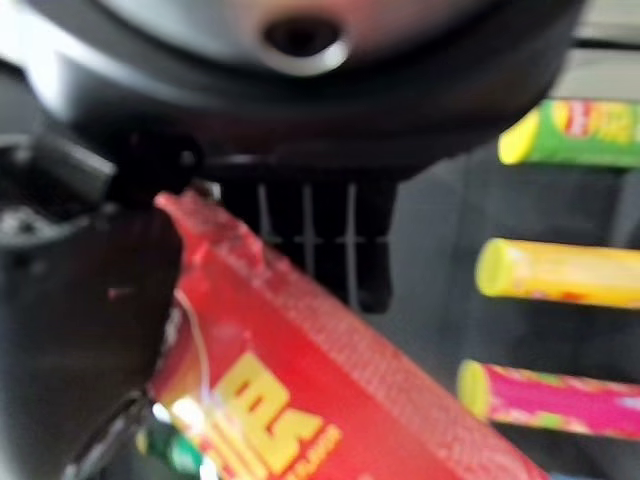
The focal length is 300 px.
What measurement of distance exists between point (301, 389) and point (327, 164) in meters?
0.06

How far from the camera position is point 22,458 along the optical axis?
6.0cm

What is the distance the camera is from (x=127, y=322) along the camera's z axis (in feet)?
0.23

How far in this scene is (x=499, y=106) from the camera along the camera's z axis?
2.01 inches

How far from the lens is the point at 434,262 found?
0.41 metres

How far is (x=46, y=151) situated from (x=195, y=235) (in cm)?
3.9

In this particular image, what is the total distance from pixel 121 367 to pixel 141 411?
0.074 feet

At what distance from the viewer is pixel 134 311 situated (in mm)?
69

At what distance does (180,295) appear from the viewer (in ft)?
0.28

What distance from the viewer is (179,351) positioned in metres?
0.09

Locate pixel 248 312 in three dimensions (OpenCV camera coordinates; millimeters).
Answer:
(-20, 18, 85)

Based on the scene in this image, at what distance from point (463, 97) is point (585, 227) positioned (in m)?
0.42

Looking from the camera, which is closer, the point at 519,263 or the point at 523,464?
the point at 523,464

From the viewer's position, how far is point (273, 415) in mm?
81

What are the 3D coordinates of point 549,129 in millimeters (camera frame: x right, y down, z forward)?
(203, -107, 266)

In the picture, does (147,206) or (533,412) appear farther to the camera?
(533,412)

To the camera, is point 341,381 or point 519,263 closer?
point 341,381

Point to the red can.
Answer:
(330, 400)
